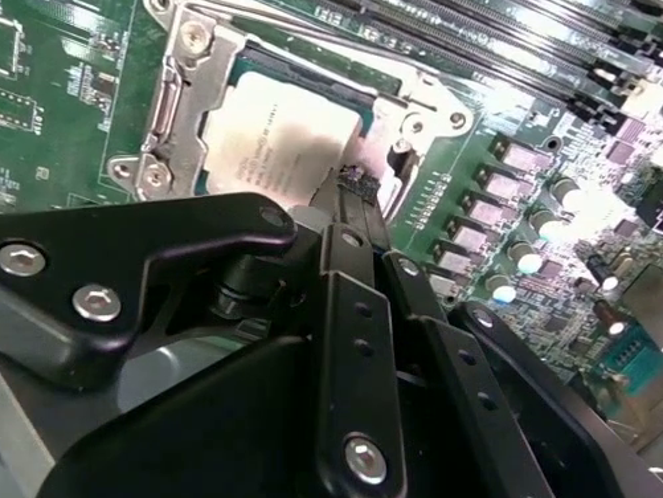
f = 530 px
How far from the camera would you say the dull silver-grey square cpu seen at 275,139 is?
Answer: 15.6 centimeters
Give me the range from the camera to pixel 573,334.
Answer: 20.9 centimeters
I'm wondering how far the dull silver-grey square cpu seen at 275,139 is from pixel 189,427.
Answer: 10.7 centimeters
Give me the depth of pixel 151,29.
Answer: 14.7 centimeters
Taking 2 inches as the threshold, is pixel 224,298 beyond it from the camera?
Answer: Yep
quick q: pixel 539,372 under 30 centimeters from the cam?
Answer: Yep
